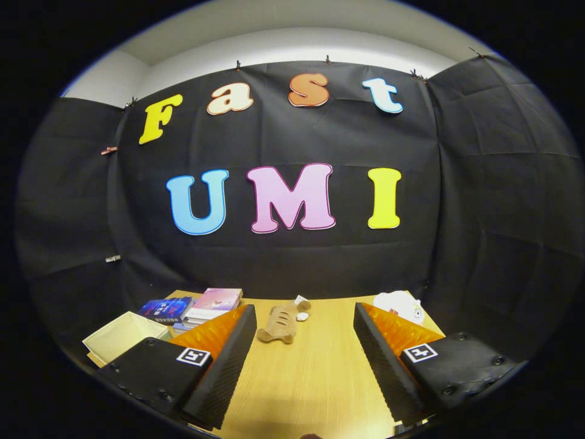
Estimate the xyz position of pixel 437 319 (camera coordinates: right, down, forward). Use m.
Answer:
(0.794, 0.632, 0.757)

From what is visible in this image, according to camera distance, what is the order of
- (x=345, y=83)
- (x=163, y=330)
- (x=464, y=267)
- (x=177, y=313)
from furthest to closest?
(x=345, y=83) > (x=464, y=267) > (x=177, y=313) > (x=163, y=330)

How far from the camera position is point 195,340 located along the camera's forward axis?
0.273 feet

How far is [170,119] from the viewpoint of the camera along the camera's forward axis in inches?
32.55

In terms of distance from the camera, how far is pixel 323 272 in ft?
2.867

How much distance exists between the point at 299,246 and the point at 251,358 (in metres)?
0.562

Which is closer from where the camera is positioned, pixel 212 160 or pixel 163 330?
pixel 163 330

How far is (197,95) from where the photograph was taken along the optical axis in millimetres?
806

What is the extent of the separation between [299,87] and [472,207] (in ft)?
3.471

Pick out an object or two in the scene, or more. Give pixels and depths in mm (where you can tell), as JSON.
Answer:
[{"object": "open cream box", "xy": [122, 341]}, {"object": "tan plush toy", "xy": [280, 323], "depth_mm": 552}, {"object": "white plush", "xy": [398, 305], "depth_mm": 487}]

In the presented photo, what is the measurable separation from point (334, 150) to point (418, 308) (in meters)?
0.770

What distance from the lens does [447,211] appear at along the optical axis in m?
0.773

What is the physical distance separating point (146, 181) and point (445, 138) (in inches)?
63.27

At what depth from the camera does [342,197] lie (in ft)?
2.725

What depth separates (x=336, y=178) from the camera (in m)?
0.822

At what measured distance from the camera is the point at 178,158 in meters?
0.850

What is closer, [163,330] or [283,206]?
[163,330]

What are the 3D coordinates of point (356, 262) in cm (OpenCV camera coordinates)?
(28.9, 22.4, 86.0)
